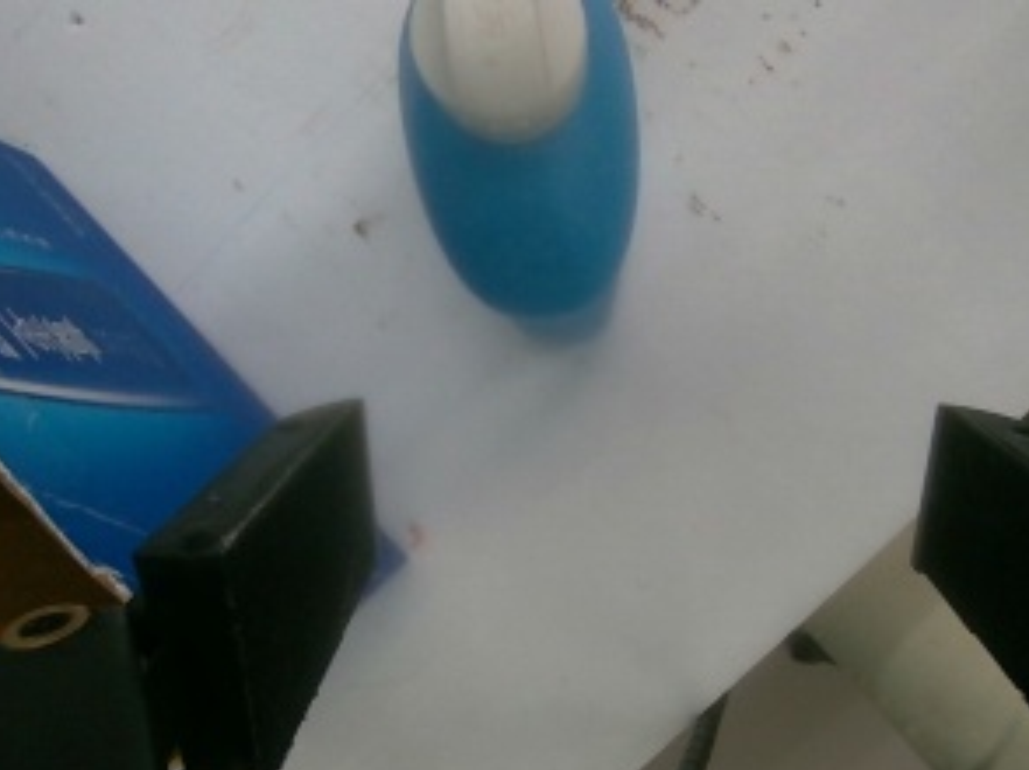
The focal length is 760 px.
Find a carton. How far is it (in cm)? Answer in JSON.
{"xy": [8, 351], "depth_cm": 20.6}
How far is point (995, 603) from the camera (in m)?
0.09
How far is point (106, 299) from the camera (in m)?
0.28
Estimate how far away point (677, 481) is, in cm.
33.0
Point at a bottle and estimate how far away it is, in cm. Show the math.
Position in the image: (519, 159)
Endpoints: (411, 162), (635, 162)
Apparent span = 635 - 411 = 224 px
Real span ≈ 4.9 cm
Distance = focal length × real span / apparent span = 760 × 4.9 / 224 = 16.6 cm
